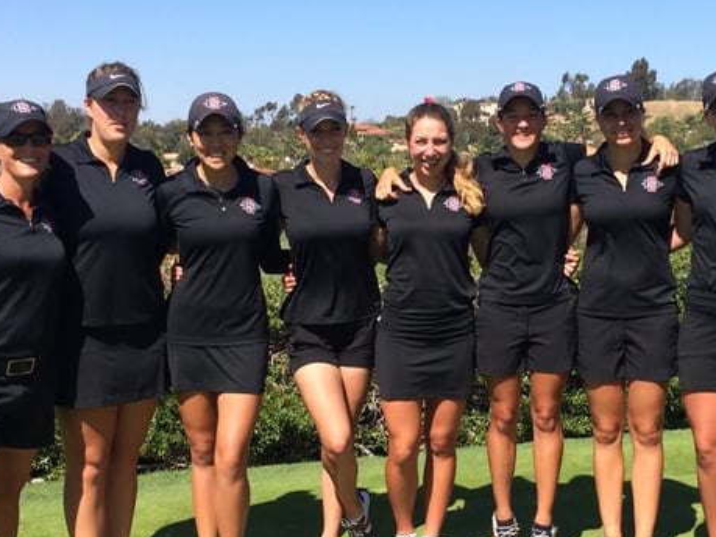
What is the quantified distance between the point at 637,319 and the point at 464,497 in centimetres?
200

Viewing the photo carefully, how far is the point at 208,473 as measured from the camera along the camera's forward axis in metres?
4.48

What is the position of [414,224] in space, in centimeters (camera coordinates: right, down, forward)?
(26, -20, 443)

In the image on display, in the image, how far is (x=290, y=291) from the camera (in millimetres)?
4627

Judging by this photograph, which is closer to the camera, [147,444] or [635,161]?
[635,161]

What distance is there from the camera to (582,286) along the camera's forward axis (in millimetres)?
4471

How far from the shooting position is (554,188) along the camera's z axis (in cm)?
442

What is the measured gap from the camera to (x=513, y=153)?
14.9ft

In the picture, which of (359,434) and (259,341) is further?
(359,434)

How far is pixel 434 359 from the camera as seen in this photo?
455 centimetres

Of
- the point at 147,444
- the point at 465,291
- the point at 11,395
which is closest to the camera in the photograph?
the point at 11,395

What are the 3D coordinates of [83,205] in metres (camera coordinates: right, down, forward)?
(-1.10, -0.25, 4.05)

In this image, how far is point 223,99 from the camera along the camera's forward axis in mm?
4299

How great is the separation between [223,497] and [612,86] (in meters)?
2.55

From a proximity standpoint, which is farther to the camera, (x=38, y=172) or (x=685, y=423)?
(x=685, y=423)

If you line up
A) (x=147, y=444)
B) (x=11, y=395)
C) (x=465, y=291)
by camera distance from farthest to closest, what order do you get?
(x=147, y=444)
(x=465, y=291)
(x=11, y=395)

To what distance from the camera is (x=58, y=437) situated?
6.60m

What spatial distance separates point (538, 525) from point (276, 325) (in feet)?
9.32

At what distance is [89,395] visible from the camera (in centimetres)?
414

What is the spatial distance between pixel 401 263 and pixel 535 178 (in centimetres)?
74

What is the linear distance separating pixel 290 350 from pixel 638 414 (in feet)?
5.48

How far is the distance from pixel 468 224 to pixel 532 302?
0.47 m

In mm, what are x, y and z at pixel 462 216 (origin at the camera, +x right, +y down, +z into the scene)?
(484, -242, 4452)
